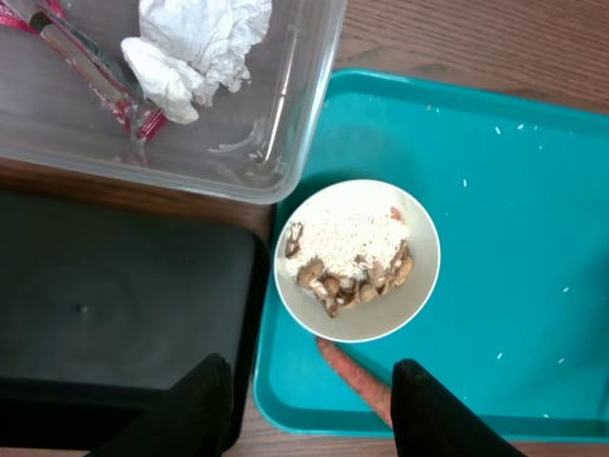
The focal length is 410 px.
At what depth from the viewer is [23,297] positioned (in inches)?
12.14

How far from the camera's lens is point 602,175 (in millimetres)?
350

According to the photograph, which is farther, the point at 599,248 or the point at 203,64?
the point at 599,248

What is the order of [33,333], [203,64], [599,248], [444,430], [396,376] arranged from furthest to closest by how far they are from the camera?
1. [599,248]
2. [33,333]
3. [203,64]
4. [396,376]
5. [444,430]

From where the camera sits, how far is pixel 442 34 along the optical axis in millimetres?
309

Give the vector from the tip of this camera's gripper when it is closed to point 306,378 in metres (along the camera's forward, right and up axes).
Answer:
(0.261, 0.001, -0.096)

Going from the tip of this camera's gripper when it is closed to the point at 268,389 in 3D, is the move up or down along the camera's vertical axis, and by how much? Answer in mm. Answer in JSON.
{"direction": "down", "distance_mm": 103}

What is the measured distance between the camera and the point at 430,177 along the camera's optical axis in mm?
329

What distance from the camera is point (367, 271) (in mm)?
312

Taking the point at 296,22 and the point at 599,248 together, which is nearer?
the point at 296,22

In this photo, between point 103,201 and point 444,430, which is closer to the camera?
point 444,430

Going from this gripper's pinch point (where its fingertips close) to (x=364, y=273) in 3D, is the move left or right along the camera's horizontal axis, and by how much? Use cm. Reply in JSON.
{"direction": "right", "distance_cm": 4.5}

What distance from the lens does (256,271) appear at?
328mm

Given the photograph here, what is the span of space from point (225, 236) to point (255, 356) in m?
0.100

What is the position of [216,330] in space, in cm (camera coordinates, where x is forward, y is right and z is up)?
(33.4, -7.1, -8.2)

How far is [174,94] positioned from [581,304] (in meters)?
0.391

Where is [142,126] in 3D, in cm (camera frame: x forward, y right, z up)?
(27.9, -10.9, 6.9)

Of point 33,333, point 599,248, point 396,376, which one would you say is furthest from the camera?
point 599,248

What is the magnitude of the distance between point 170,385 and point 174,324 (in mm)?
55

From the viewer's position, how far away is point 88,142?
0.289m

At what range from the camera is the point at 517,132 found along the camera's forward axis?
13.01 inches

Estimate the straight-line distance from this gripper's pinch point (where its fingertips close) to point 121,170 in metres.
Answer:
0.159

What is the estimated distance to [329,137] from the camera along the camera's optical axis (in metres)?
0.311

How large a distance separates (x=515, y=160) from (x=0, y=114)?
384 millimetres

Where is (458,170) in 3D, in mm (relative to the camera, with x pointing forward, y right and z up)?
(331, 125, 47)

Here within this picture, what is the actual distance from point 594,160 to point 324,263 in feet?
0.825

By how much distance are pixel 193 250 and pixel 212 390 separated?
0.811 ft
